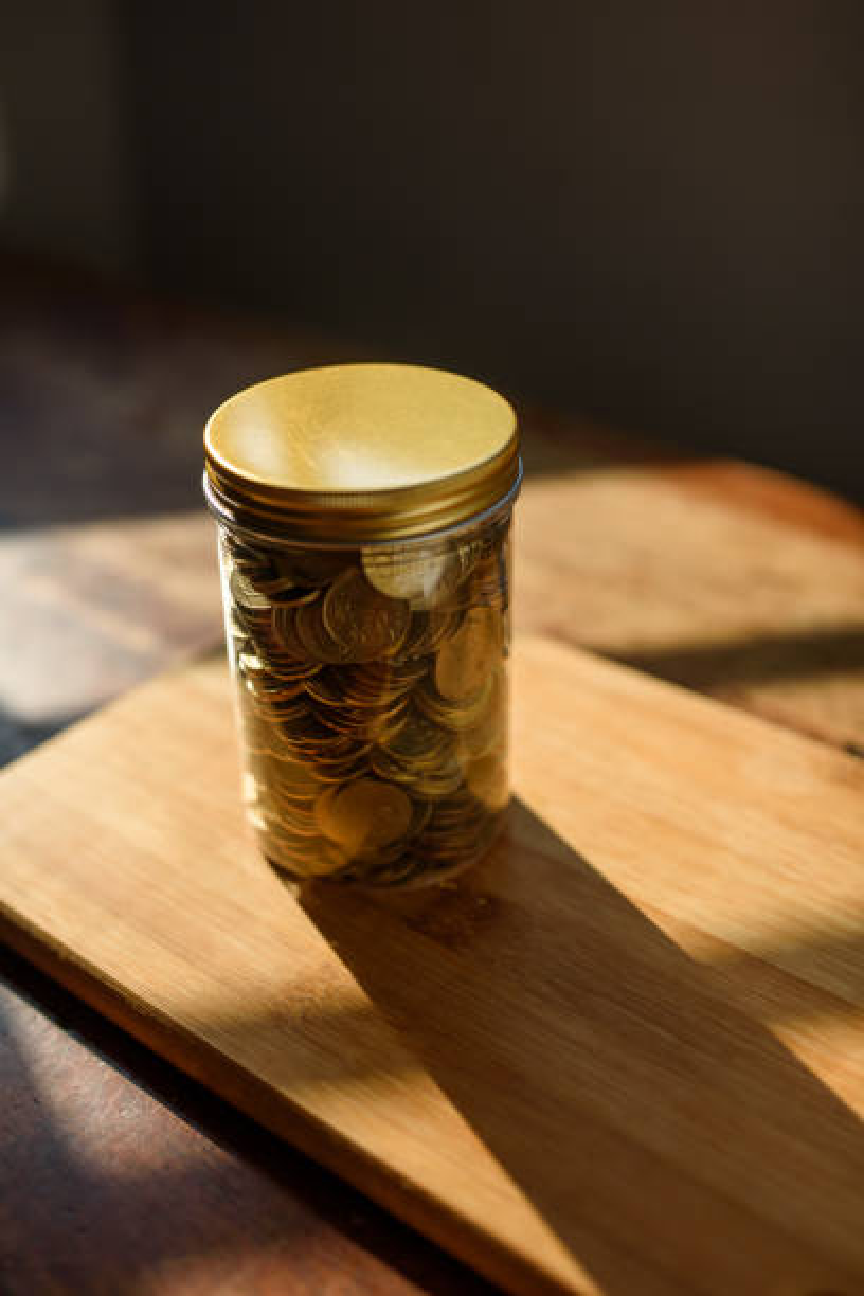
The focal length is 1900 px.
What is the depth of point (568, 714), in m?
0.51
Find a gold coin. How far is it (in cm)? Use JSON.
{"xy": [365, 816], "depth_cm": 43.6}
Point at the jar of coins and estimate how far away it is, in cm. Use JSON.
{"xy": [367, 615], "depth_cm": 40.6}
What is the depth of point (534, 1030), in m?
0.41
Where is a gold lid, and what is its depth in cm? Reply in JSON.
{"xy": [361, 454], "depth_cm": 40.5}
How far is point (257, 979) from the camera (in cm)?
42.9
